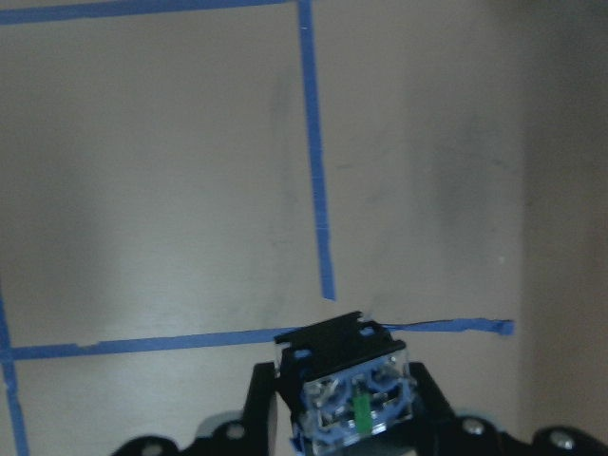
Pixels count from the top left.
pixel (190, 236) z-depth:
33 centimeters
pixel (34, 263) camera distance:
33 centimeters
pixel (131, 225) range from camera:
33 centimeters
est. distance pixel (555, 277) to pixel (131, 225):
32 centimeters
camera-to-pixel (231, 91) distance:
32 centimeters
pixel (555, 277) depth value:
33 centimeters
